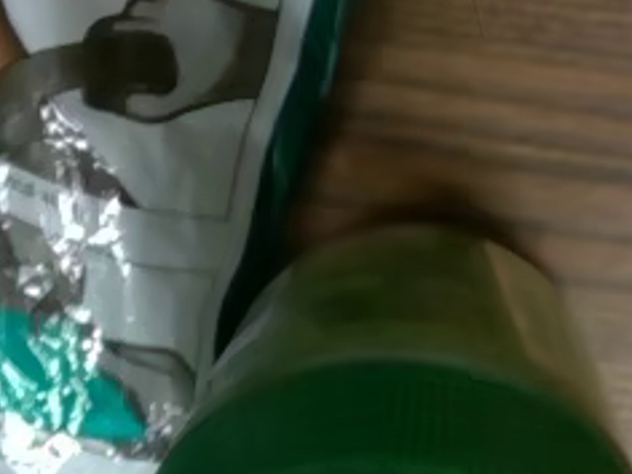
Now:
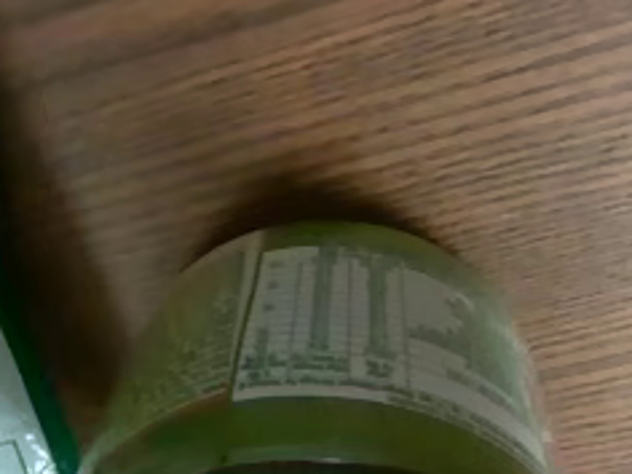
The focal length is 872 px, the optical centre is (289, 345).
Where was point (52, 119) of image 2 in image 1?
hidden
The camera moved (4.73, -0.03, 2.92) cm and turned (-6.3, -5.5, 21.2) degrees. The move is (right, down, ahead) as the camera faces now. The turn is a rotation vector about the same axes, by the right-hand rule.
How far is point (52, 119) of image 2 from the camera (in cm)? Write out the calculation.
Same point in image 1: hidden, so can't triangulate
Depth ≈ 13.0 cm
